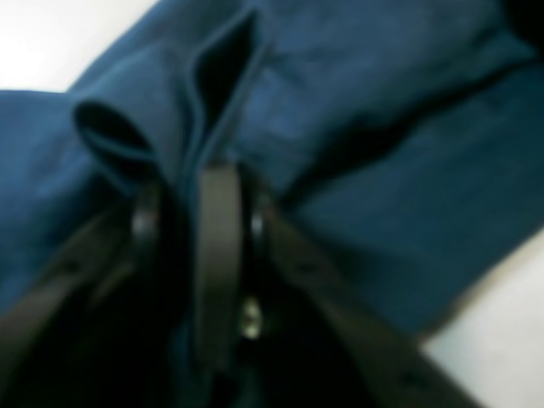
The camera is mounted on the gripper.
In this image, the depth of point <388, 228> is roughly 17.4 centimeters.
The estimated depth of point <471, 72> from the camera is 18.7 centimeters.
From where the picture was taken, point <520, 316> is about 20.0 centimeters away.
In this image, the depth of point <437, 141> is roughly 18.4 centimeters.
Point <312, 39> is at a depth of 17.6 centimeters.
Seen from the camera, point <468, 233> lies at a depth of 18.0 centimeters.
